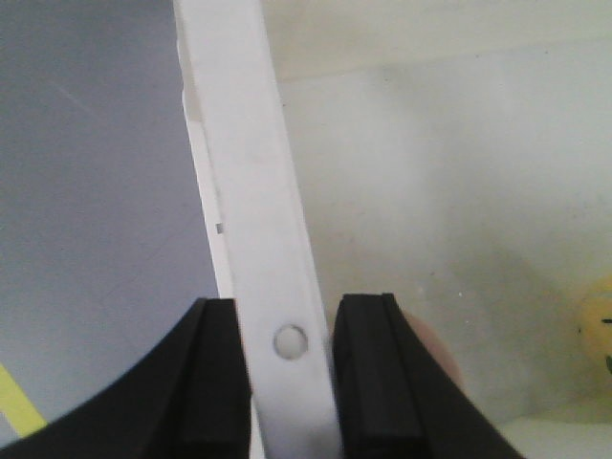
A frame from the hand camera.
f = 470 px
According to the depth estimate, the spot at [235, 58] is 9.1 centimetres from the camera.
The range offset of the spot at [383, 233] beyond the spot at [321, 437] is 24.5 centimetres.
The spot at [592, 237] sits 34.5 centimetres from the camera.
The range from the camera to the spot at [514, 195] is 34.5 centimetres.
